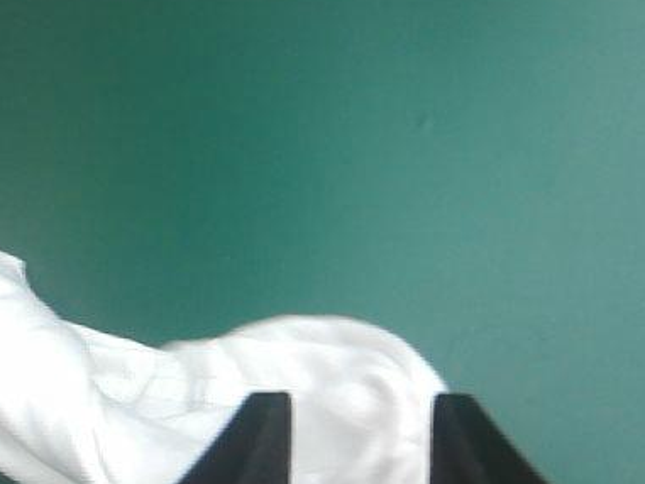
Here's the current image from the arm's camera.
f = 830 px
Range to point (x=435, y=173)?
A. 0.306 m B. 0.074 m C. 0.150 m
A
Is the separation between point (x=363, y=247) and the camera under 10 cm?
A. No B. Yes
A
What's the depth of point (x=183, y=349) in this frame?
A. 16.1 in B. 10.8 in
B
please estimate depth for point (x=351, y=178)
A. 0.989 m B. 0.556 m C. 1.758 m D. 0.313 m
D
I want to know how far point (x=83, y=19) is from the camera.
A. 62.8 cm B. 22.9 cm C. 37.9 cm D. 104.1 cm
C
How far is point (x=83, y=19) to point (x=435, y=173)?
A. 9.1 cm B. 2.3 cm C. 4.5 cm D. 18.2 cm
D
